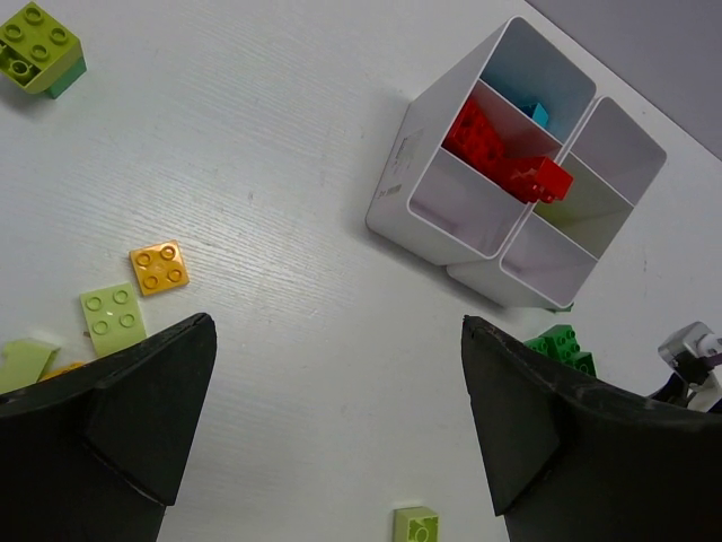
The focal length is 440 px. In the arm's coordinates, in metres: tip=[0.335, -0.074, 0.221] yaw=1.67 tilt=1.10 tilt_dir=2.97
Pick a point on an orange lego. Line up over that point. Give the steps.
Orange lego: at (159, 265)
Going straight down, the gripper lands at: (217, 333)
Error right in the picture ≈ -0.045 m
Error up in the picture ≈ 0.045 m
Picture right, in the arm's axes = (cos(yaw), sin(yaw)) = (cos(1.67), sin(1.67)) = (-0.099, 0.995)
Picture up, in the arm's axes = (-sin(yaw), cos(yaw)) = (-0.995, -0.099)
Move = error right × picture right + error up × picture up = -0.045 × (-0.099, 0.995) + 0.045 × (-0.995, -0.099) = (-0.040, -0.049) m
Goal = tip + move = (0.335, -0.074) + (-0.040, -0.049) = (0.295, -0.123) m
Distance to move = √((-0.040)² + (-0.049)²) = 0.063 m
Already lined up (within 0.02 m)? 0.063 ≥ 0.02, so no
